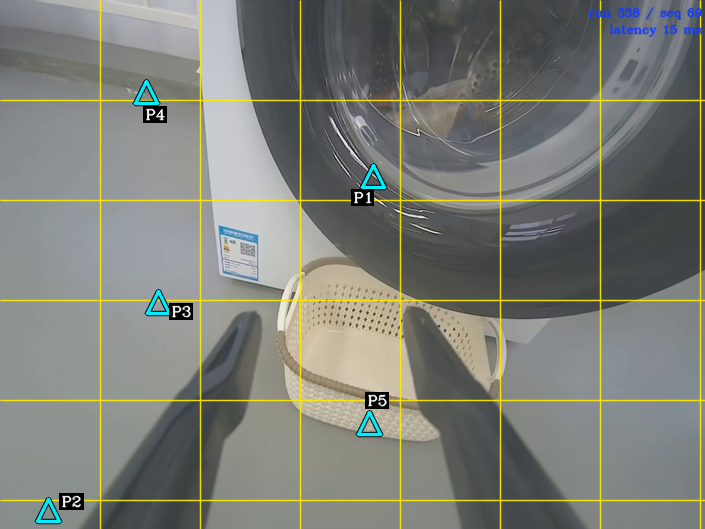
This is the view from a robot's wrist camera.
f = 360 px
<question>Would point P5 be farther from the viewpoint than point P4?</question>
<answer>No</answer>
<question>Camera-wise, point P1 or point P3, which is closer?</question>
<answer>Point P1</answer>
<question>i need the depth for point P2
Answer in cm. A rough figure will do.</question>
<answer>35 cm</answer>
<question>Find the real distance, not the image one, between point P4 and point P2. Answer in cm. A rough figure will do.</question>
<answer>121 cm</answer>
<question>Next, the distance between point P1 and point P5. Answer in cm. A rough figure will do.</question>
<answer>29 cm</answer>
